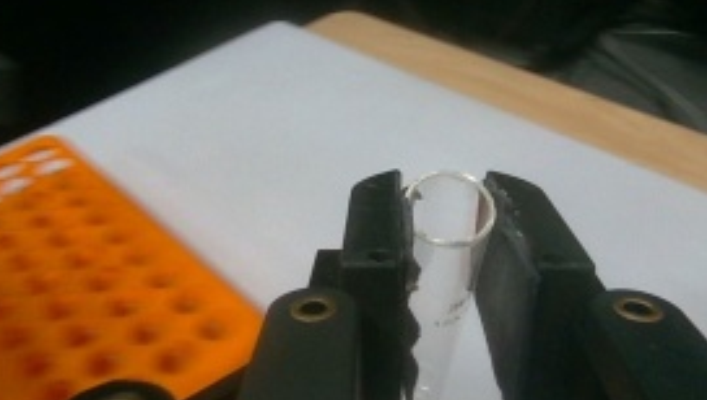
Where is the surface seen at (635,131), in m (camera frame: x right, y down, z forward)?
(0.233, -0.057, 0.452)

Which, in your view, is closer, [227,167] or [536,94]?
[227,167]

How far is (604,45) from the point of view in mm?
1786

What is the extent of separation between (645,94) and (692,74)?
0.643 feet

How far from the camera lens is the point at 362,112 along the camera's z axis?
1.542 feet

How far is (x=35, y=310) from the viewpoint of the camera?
0.914 feet

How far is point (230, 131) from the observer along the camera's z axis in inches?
18.38

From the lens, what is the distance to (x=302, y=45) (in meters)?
0.569

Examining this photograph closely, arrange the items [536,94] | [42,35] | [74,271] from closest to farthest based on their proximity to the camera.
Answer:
[74,271] < [536,94] < [42,35]

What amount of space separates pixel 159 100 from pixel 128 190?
0.410 feet

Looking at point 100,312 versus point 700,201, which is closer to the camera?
point 100,312

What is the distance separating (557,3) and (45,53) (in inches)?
47.81

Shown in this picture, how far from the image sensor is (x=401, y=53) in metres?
0.580

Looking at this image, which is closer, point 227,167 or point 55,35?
point 227,167

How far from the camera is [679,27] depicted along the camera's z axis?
178.8 centimetres

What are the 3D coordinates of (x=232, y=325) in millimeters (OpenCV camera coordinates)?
(-54, 57, 261)

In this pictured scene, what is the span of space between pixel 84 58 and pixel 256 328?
103.1 centimetres

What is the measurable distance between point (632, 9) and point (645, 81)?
0.477m

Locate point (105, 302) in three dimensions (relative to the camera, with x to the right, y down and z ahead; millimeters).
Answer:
(-119, 49, 278)

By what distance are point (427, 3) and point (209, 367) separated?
5.081 ft

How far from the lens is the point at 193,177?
1.392 feet

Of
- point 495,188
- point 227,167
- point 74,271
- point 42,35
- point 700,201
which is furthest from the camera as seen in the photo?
point 42,35

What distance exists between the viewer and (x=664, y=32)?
180.5cm
